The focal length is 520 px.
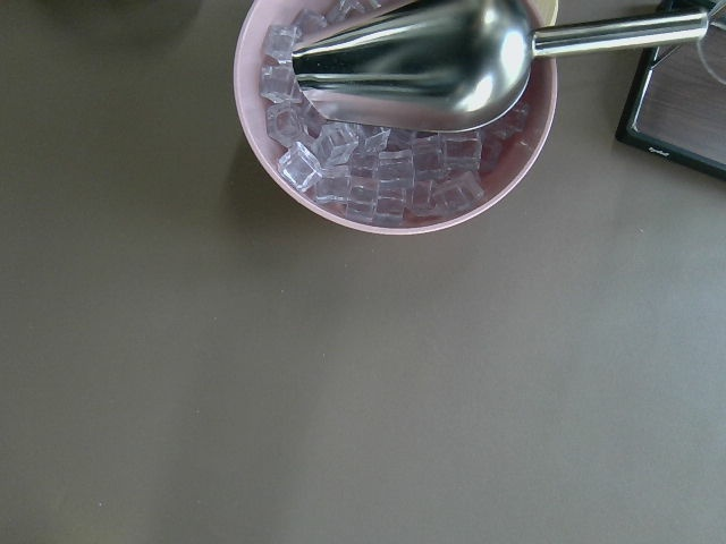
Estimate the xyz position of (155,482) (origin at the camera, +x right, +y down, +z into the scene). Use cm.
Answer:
(-15.2, 15.5, 38.2)

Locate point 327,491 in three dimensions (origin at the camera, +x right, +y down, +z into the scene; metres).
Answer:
(-0.027, 0.162, 0.384)

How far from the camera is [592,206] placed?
41.3cm

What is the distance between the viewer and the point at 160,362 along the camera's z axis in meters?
0.39

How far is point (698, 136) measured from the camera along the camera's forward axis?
0.42 metres

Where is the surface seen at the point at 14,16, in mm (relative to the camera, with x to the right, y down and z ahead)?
(-280, -203, 416)

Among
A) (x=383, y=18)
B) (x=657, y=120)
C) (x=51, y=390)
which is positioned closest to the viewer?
(x=383, y=18)

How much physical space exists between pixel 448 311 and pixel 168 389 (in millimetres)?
218

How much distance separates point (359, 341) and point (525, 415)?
13.7cm

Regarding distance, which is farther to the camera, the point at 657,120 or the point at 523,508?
the point at 657,120

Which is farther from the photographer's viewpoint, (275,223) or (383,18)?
(275,223)

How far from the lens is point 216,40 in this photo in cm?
41.9

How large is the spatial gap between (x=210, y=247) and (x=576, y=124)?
306 mm

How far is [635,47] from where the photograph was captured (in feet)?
1.00

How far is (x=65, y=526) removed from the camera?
1.235 feet

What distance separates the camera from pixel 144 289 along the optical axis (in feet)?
1.30

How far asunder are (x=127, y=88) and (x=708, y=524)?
55.5 centimetres

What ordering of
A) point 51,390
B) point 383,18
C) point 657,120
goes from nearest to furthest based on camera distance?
point 383,18 < point 51,390 < point 657,120

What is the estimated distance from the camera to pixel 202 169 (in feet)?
1.34

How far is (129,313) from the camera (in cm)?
39.4

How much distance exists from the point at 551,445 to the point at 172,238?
326mm

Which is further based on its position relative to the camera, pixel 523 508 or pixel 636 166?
pixel 636 166
